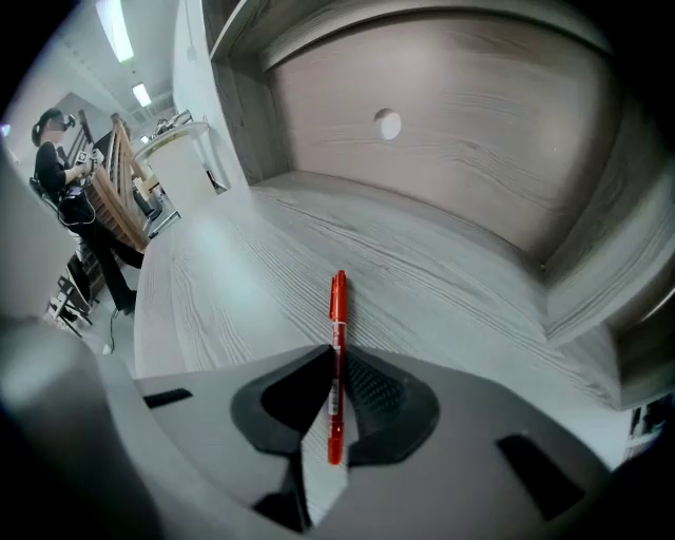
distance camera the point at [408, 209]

23.7 cm

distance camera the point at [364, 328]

13.1 cm

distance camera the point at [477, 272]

15.1 cm

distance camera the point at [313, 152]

33.2 cm

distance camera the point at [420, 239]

19.1 cm

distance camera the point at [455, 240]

18.4 cm

